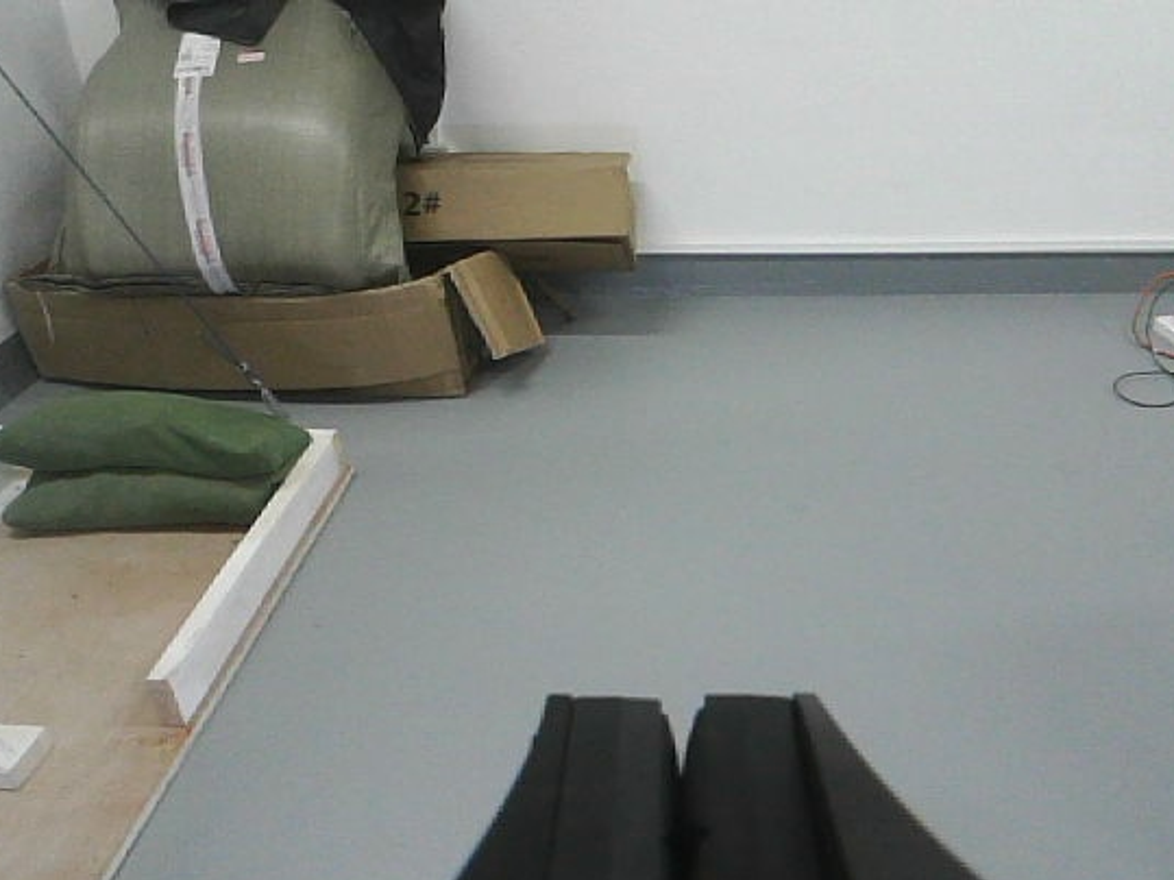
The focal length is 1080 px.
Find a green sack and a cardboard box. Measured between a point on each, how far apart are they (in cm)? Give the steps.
Green sack: pixel (94, 430), depth ≈ 173.5 cm
Cardboard box: pixel (554, 212), depth ≈ 228.1 cm
Difference across the image ≈ 82.5 cm
Depth difference = 228.1 - 173.5 = 54.6 cm
Distance = √(difference across the image² + depth difference²) = √(82.5² + 54.6²) = 98.9 cm
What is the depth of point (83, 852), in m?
1.227
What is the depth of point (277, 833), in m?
1.263
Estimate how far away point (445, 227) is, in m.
2.287
